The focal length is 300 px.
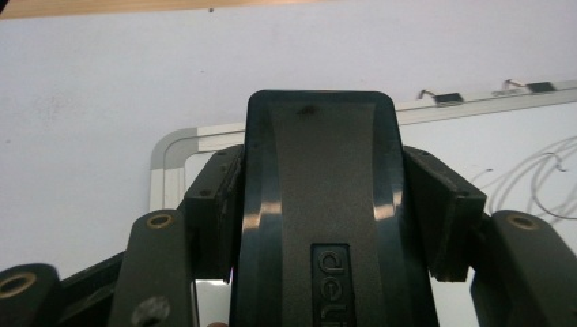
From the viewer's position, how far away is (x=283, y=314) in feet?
0.21

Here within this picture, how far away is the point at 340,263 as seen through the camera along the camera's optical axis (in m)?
0.07

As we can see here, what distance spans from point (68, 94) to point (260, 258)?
0.650 ft

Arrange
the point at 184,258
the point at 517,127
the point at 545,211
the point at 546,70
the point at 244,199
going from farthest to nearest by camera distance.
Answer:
the point at 546,70
the point at 517,127
the point at 545,211
the point at 244,199
the point at 184,258

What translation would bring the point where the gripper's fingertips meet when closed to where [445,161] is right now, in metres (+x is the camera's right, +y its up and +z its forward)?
(0.079, 0.007, 0.053)

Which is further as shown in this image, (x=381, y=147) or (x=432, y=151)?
(x=432, y=151)

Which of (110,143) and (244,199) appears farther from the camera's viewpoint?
(110,143)

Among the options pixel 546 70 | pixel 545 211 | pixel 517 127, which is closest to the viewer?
pixel 545 211

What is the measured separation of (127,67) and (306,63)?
0.427 feet

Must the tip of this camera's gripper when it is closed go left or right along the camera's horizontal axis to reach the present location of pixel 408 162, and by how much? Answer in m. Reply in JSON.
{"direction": "right", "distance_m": 0.024}

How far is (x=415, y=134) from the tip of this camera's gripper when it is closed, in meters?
0.09

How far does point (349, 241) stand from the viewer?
0.07 metres

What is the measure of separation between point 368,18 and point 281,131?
0.22m

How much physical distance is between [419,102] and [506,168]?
2.38 inches

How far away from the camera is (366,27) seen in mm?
248

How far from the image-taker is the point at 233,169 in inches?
3.21

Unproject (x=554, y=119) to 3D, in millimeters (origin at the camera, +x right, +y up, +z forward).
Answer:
(171, 28, 187)

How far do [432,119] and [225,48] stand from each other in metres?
0.16

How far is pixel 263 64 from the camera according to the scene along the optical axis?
0.22 meters

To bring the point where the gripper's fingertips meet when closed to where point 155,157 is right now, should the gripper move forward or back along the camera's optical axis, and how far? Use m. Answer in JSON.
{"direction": "forward", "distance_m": 0.043}

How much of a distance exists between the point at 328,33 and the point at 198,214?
0.22 m

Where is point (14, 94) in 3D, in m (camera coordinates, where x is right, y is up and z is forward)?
(-0.179, 0.045, 0.192)

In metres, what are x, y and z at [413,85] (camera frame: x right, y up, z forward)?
(0.090, 0.056, 0.211)

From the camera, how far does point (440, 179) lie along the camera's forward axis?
0.07 m

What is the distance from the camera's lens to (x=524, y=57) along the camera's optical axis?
23.3 cm

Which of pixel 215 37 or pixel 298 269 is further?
pixel 215 37

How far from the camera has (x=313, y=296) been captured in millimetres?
66
